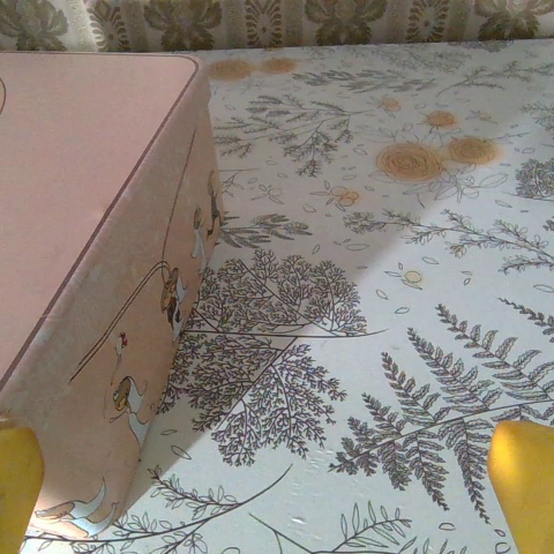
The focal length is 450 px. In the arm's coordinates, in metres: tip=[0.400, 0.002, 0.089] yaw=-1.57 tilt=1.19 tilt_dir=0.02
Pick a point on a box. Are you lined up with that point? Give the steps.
Box: at (15, 221)
Where the gripper would land if lowered straight down: (278, 538)
Gap right in the image ~ -0.071 m
Gap up in the image ~ 0.064 m
Image right, in the arm's axes = (cos(yaw), sin(yaw)) = (cos(-1.57), sin(-1.57)) = (0.001, -1.000)
Image up, in the arm's axes = (-sin(yaw), cos(yaw)) = (1.000, 0.001)
Move = gap right * image right + gap up * image up = -0.071 * (0.001, -1.000) + 0.064 * (1.000, 0.001) = (0.064, 0.071) m
New position = tip + move = (0.400, 0.002) + (0.064, 0.071) = (0.464, 0.073) m
Distance to move = sqrt(0.064**2 + 0.071**2) = 0.096 m
Lined up (within 0.02 m)? 0.096 >= 0.02, so no
